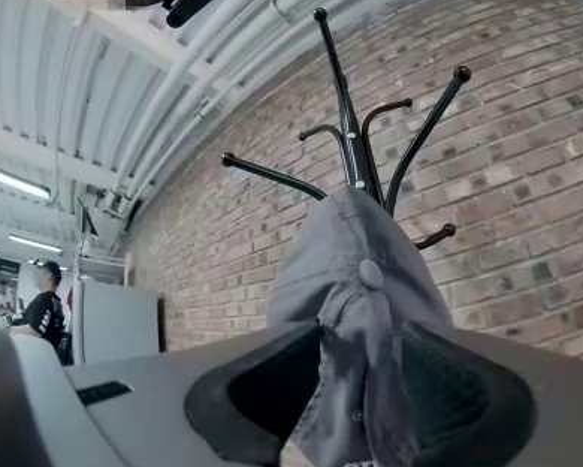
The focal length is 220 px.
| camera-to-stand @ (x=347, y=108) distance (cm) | 34.0 |
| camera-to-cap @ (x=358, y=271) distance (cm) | 11.6 |
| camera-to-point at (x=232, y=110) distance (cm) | 141.0 |
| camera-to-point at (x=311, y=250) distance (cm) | 13.7 |
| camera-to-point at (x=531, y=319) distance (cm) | 28.1 |
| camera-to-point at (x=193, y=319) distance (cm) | 120.7 |
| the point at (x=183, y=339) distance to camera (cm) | 128.2 |
